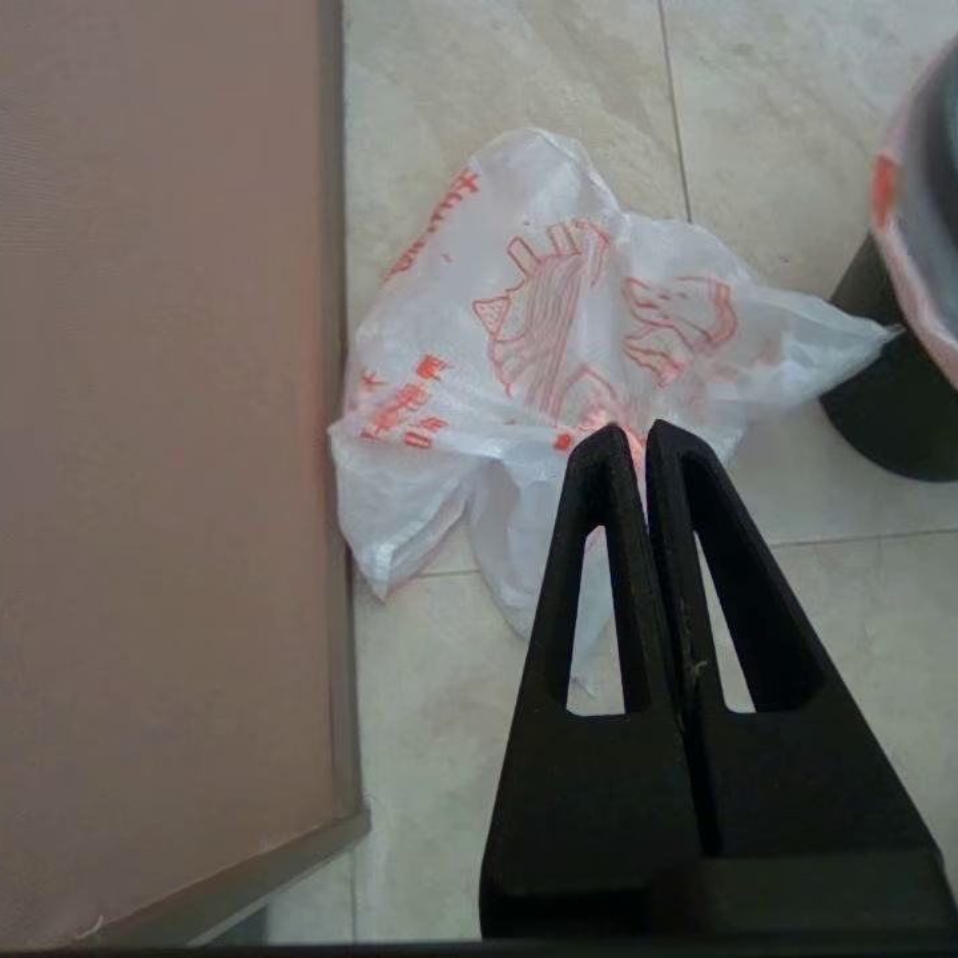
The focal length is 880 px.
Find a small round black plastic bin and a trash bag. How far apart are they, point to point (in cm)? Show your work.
Small round black plastic bin: at (913, 423), depth ≈ 61.2 cm
Trash bag: at (570, 317), depth ≈ 67.1 cm
Gap across the image ≈ 25.4 cm
Depth gap = 67.1 - 61.2 = 5.9 cm
Total distance = sqrt(gap across the image^2 + depth gap^2) = sqrt(25.4^2 + 5.9^2) = 26.1 cm
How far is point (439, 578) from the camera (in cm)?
67.5
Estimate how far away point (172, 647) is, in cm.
39.9
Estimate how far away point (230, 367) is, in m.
0.49
